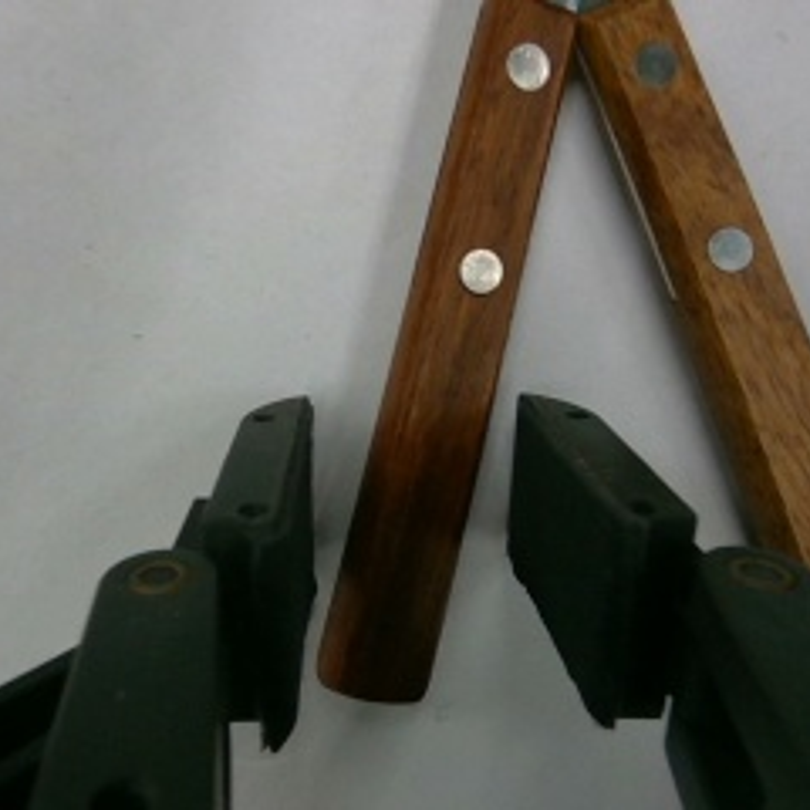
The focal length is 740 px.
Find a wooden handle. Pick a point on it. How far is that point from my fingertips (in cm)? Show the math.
Where the fingertips would meet: at (416, 454), depth ~ 11.4 cm
Wooden handle: at (767, 389), depth ~ 10.3 cm
Ahead = object depth - fingertip depth = 10.3 - 11.4 = -1.1 cm
Right of the fingertips ~ 4.9 cm
Down from the fingertips ~ -1.0 cm
Total distance = sqrt(ahead**2 + right**2 + down**2) = sqrt((-1.1)**2 + 4.9**2 + (-1.0)**2) = 5.1 cm
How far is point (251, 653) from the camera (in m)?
0.070
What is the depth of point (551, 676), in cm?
11.4
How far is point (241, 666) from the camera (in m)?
0.071
